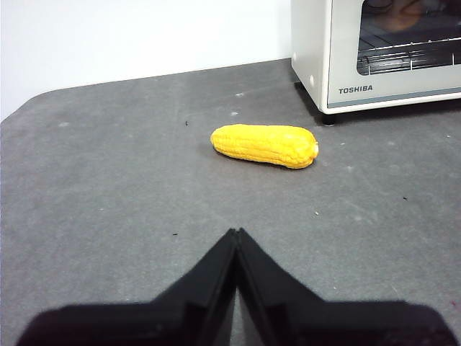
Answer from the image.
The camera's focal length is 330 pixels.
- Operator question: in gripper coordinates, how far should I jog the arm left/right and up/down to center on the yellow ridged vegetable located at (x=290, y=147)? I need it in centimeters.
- right 5.8 centimeters, down 2.5 centimeters
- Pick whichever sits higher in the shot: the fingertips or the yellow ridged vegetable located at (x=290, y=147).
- the yellow ridged vegetable located at (x=290, y=147)
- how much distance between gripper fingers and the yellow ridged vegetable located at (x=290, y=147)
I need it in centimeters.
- about 24.1 centimeters
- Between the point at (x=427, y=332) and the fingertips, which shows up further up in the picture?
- the fingertips
